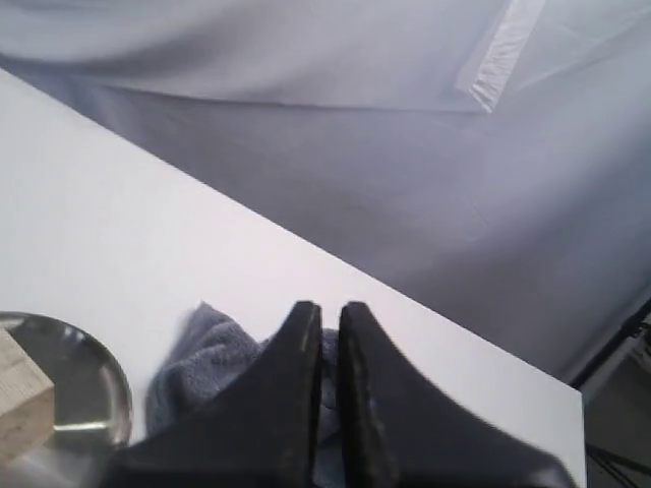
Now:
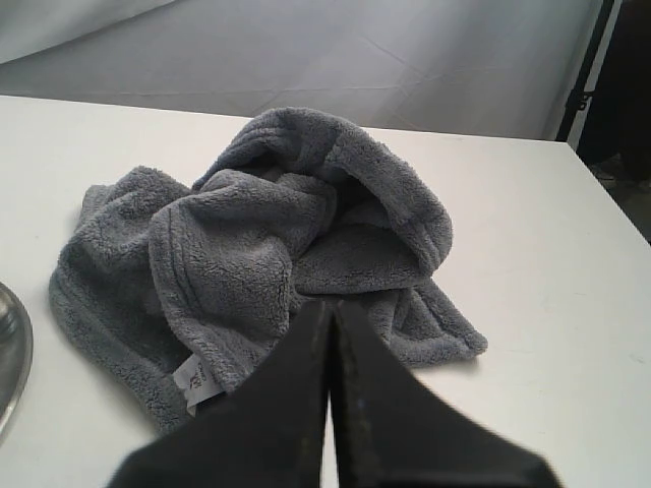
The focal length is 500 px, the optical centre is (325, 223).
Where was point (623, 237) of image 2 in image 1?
out of view
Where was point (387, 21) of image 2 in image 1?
[489, 190]
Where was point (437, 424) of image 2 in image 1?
on the gripper
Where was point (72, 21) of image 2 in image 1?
[242, 91]
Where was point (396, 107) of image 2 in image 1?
[470, 256]
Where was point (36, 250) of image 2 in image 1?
[150, 345]
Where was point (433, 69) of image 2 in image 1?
[515, 242]
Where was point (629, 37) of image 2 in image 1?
out of view
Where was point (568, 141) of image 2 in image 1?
[613, 352]
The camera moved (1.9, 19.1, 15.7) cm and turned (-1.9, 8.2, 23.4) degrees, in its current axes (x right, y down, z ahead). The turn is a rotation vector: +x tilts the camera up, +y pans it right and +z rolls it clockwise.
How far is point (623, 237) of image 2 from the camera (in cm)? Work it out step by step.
Same point in image 1: out of view, so can't triangulate
Estimated depth: about 50.2 cm
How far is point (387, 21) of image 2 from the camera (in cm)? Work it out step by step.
Same point in image 1: (489, 190)
Lens distortion: small
With the camera's turn undone = (489, 190) rotated by (1.9, -8.2, -23.4) degrees = (386, 128)
Parallax in y = 128 - 21 = 107 px
Pixels from centre = 128 - 223 = -95 px
Depth = (focal length * move down - pixels from centre * move ahead) / parallax = (500 * 19.1 - (-95) * 15.7) / 107 = (9550 - (-1491.5)) / 107 = 11041.5 / 107 = 103.2 cm
